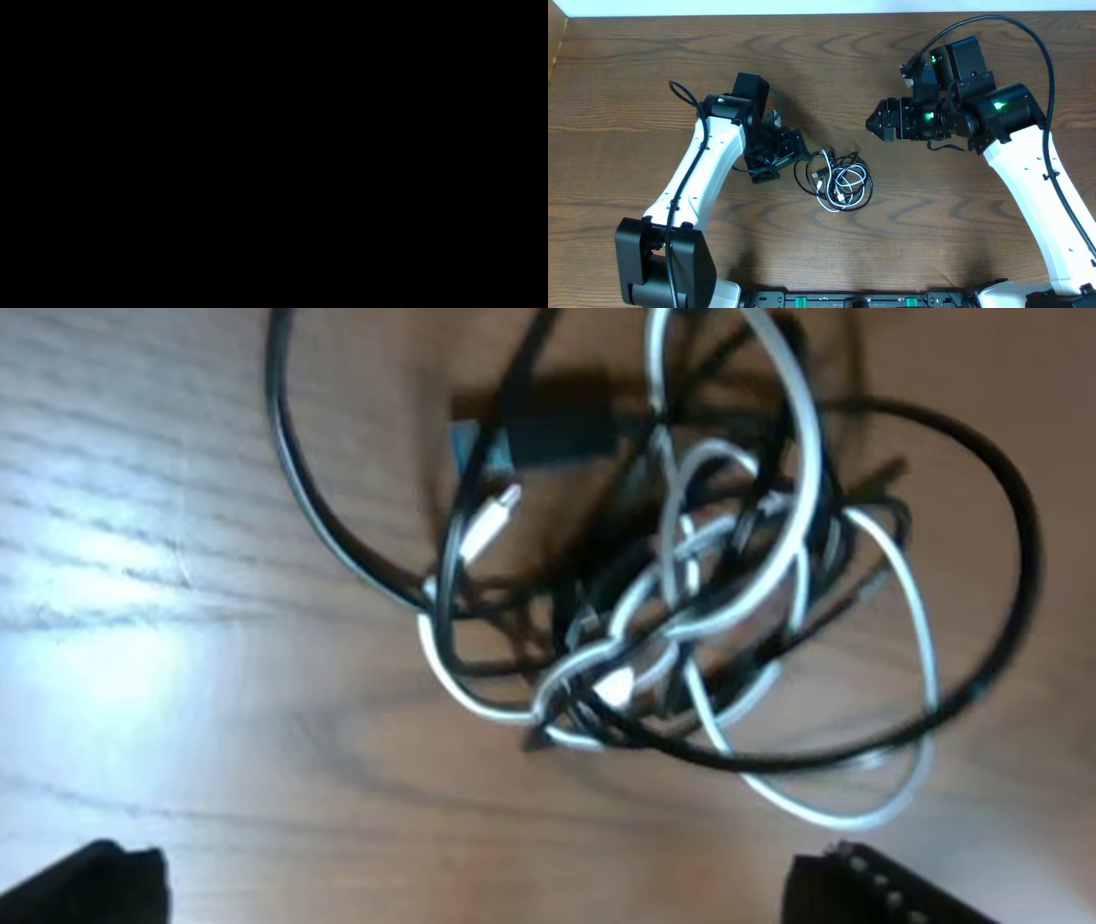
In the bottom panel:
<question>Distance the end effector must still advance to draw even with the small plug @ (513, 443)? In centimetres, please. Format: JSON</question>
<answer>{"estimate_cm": 12.2}</answer>
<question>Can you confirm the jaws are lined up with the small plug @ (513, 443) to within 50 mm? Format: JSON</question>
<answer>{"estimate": true}</answer>
